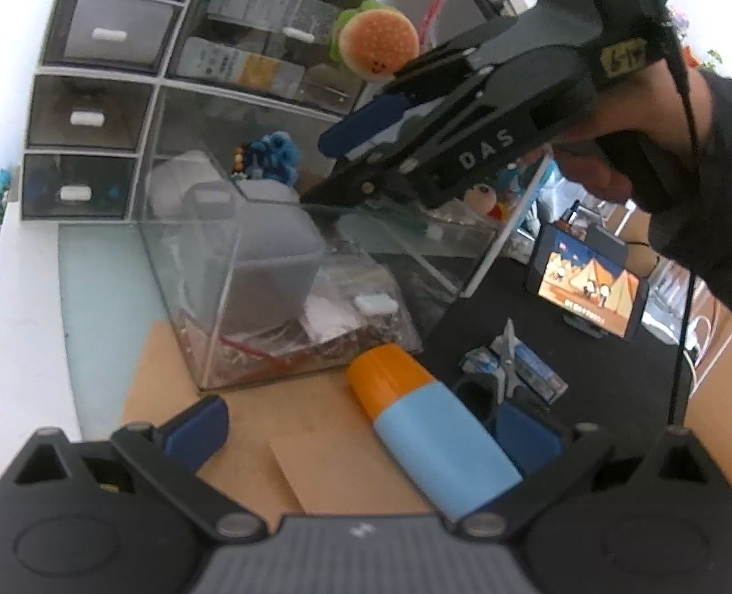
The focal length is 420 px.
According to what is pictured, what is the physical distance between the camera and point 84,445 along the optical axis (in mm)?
80

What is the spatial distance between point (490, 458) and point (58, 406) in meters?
0.168

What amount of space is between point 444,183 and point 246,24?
6.25 inches

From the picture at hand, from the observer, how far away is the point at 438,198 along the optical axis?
0.143 metres

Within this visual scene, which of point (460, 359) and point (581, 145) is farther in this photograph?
point (460, 359)

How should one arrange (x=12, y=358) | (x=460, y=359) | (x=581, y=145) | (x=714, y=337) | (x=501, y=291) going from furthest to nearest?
(x=714, y=337), (x=501, y=291), (x=460, y=359), (x=581, y=145), (x=12, y=358)

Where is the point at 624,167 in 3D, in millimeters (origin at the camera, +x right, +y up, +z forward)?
(129, 65, 172)

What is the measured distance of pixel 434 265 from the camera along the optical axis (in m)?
0.186

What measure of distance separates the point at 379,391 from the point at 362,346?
0.091ft

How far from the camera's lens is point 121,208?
21.5 cm

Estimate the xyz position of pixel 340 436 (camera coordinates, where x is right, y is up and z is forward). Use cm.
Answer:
(-1.0, -5.6, 16.2)

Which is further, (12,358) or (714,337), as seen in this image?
(714,337)

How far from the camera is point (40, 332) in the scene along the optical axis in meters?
0.135

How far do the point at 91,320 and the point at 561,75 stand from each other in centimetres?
20.9

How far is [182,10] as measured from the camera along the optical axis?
16.3 centimetres

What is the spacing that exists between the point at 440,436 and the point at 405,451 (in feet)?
0.050

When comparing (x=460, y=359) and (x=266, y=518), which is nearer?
(x=266, y=518)

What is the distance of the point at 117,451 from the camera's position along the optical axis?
0.078m

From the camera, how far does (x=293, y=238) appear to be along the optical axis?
127mm

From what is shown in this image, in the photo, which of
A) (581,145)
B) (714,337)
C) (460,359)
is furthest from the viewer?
(714,337)

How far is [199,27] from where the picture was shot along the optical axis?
0.584 feet

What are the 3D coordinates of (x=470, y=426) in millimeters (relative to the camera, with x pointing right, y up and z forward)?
(44, -55, 166)

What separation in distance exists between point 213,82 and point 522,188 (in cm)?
21.7
